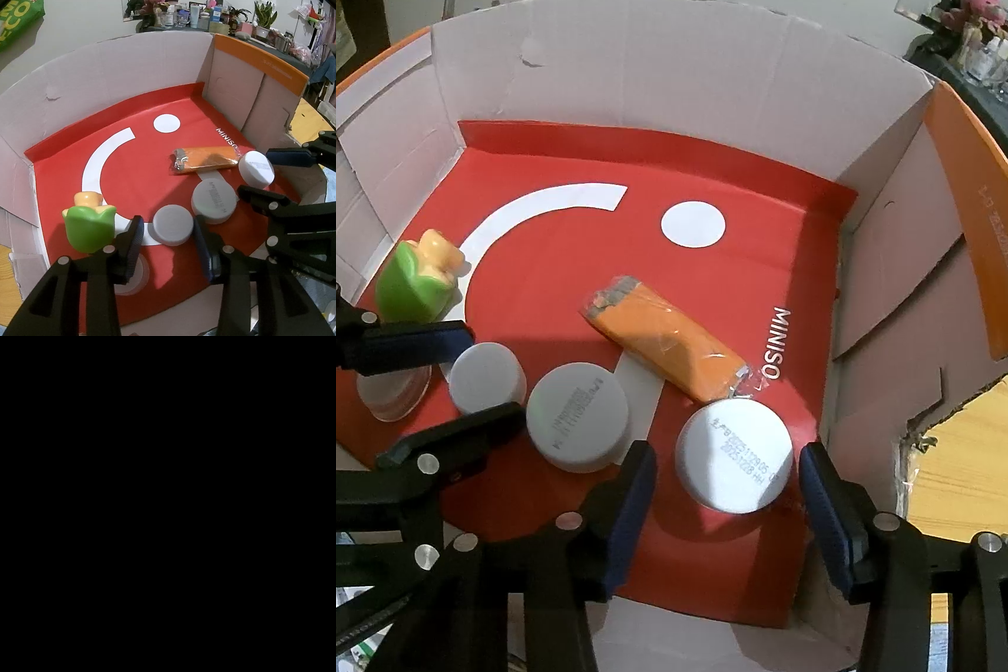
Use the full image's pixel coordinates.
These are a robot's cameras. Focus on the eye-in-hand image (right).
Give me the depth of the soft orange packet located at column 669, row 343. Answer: 13.5 cm
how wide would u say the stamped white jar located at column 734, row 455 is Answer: 3.8 cm
